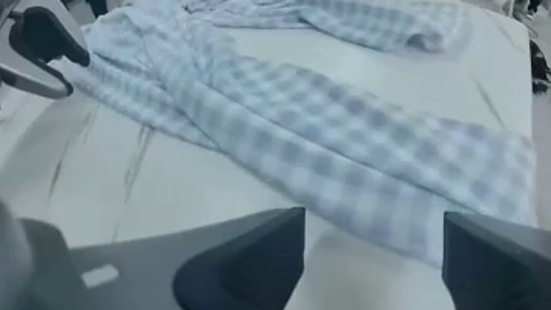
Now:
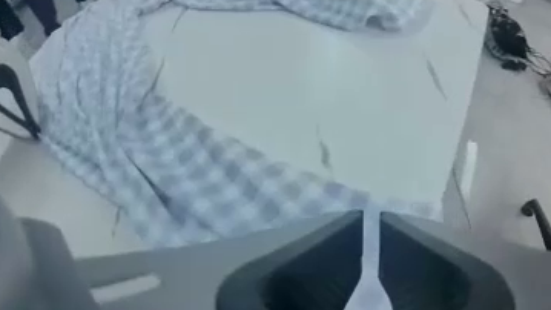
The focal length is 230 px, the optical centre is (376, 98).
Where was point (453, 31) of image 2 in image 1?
[497, 51]
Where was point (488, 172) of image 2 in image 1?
hidden
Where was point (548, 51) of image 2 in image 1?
out of view
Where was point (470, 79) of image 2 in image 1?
[525, 104]
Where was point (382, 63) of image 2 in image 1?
[429, 88]
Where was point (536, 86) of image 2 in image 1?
out of view
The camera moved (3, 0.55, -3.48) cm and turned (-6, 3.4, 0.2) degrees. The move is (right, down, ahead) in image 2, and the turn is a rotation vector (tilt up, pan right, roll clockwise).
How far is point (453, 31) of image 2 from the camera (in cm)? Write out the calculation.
Same point in image 1: (497, 51)
Lens distortion: too large to triangulate
Depth by eye: about 30.7 cm
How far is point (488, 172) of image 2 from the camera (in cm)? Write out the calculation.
Same point in image 1: hidden, so can't triangulate
Depth by eye: about 100.4 cm
